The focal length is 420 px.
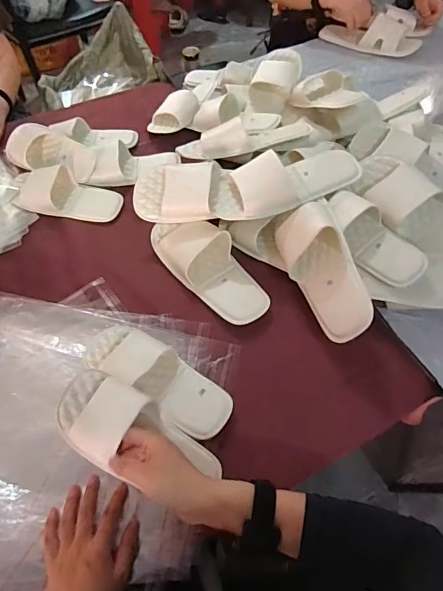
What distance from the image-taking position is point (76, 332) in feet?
2.159

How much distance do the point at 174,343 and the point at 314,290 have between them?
0.233 m

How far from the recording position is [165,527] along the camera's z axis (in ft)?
1.705

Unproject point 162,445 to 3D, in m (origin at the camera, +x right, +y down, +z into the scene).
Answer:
(-0.062, 0.156, 0.444)

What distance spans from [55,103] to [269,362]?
0.951 m

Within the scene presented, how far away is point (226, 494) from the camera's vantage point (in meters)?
0.409

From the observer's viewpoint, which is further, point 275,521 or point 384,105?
point 384,105

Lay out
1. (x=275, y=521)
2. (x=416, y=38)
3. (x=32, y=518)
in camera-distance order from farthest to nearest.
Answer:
(x=416, y=38) → (x=32, y=518) → (x=275, y=521)

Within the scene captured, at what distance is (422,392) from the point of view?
0.611 metres

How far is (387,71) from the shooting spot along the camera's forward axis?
0.997 meters

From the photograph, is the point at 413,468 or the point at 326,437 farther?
the point at 413,468

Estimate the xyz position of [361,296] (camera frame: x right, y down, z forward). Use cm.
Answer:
(19.9, 0.1, 59.7)

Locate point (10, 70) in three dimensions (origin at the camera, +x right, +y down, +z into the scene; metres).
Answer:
(-0.545, -0.581, 1.050)

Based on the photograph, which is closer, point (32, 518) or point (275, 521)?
point (275, 521)

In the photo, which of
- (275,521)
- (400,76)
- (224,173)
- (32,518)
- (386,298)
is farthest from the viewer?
(400,76)

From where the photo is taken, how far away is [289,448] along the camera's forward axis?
57.3cm

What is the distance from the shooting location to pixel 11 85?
1.056 metres

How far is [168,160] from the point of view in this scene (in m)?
0.843

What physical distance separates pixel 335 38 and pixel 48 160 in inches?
32.18

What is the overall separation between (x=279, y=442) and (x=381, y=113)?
2.238 ft

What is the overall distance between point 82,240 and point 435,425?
97.6cm

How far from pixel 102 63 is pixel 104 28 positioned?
0.097 metres

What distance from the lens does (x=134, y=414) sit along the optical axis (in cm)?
50.3
